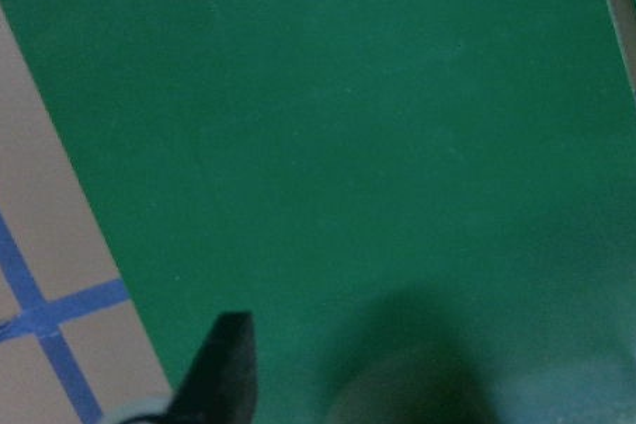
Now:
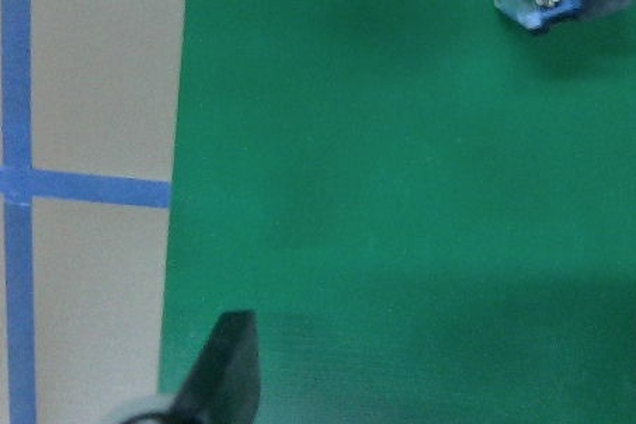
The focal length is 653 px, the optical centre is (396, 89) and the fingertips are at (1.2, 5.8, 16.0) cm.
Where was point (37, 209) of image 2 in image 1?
[66, 332]
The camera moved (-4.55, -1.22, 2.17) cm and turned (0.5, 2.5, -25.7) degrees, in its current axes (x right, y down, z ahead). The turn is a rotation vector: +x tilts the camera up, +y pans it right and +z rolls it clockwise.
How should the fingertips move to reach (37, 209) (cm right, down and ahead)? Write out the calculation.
Same point in image 1: (66, 332)
Lens distortion: small
Corrected for the turn = (66, 332) rotated by (-0.5, -2.5, 25.7) degrees = (-48, 166)
Parallax in x = -48 − 37 = -85 px
Pixels from centre = -48 − 396 = -444 px
Depth = (focal length × move right − pixels from centre × move ahead) ÷ parallax = (653 × (-4.55) − (-444) × 2.17) ÷ (-85) = (-2971.15 − (-963.48)) ÷ (-85) = -2007.67 ÷ (-85) = 23.6 cm
Right of the camera = (x − centre x) × depth ÷ focal length = (37 − 396) × 23.6 ÷ 653 = -13.0 cm
Down from the camera = (y − centre y) × depth ÷ focal length = (209 − 89) × 23.6 ÷ 653 = 4.3 cm
From the fingertips = (right, down, depth) − fingertips = (-13.0, 4.3, 23.6) − (1.2, 5.8, 16.0) = (-14.2, -1.5, 7.6) cm
Is that point where the fingertips would close? no
